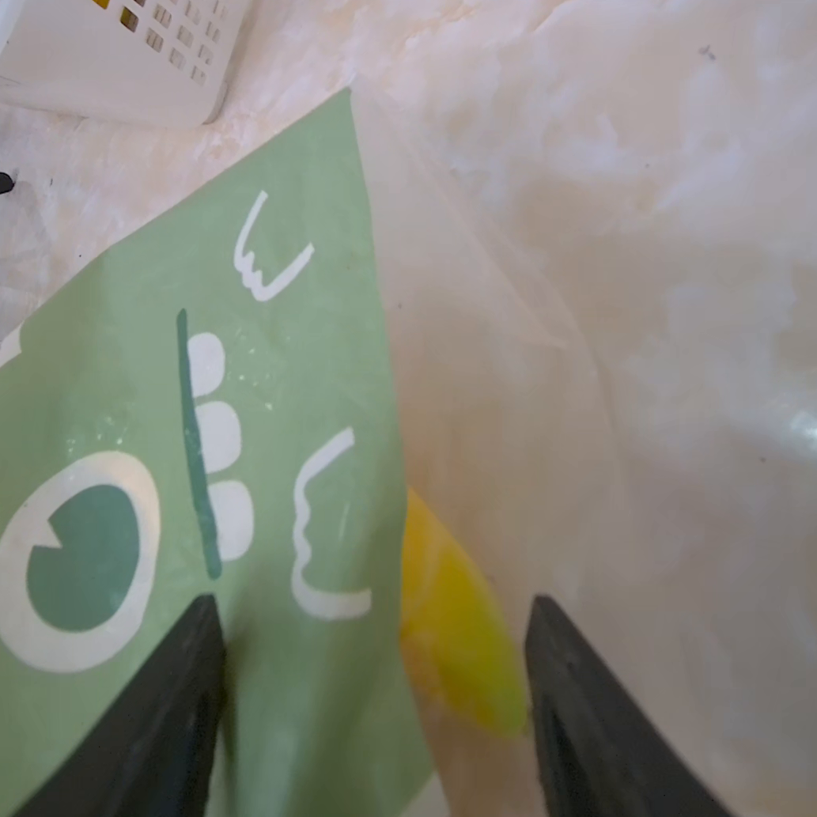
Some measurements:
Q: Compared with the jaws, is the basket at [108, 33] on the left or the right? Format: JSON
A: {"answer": "left"}
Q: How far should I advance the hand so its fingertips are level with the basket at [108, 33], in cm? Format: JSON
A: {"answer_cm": 17.2}
